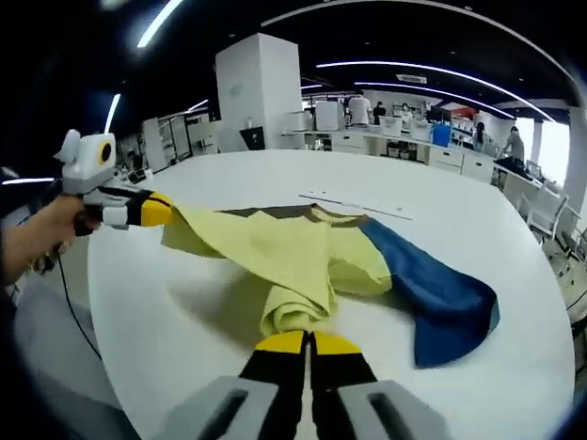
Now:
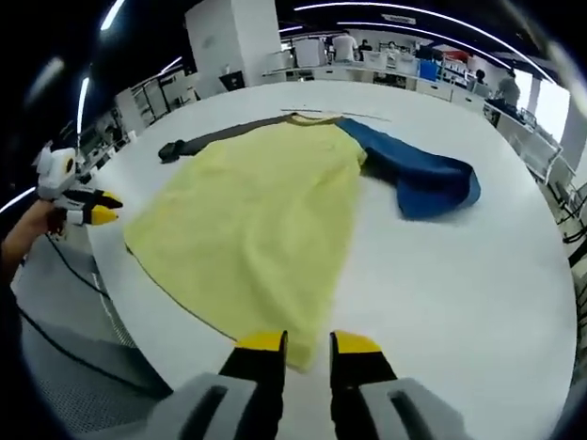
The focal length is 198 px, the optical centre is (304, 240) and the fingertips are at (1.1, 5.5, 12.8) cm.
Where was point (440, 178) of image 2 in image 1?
[463, 314]
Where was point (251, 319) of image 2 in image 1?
out of view
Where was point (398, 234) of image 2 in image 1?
[411, 382]
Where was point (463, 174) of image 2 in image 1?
[485, 303]
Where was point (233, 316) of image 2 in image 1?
out of view
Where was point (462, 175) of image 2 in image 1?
[484, 305]
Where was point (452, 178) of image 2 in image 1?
[474, 312]
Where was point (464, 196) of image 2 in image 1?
[484, 335]
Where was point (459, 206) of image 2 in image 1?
[477, 346]
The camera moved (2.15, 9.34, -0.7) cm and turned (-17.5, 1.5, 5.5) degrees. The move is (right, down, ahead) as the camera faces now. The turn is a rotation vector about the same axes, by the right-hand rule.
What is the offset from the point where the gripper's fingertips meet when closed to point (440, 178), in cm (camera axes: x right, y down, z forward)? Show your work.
Match in image 1: (463, 314)
Lens distortion: too large to triangulate
Depth by eye: about 20.1 cm
Right of the camera: about 17.4 cm
Down from the camera: about -7.9 cm
From the fingertips = (right, down, depth) - fingertips = (17.4, -7.9, 20.1) - (1.1, 5.5, 12.8) = (16.3, -13.4, 7.3) cm
Between the fingers? no
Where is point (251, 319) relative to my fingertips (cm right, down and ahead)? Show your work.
Match in image 1: out of view, so can't triangulate
Depth by eye: about 14.4 cm
Right of the camera: about -4.2 cm
Down from the camera: about 6.3 cm
From the fingertips = (right, down, depth) - fingertips = (-4.2, 6.3, 14.4) - (1.1, 5.5, 12.8) = (-5.3, 0.8, 1.6) cm
Between the fingers? no
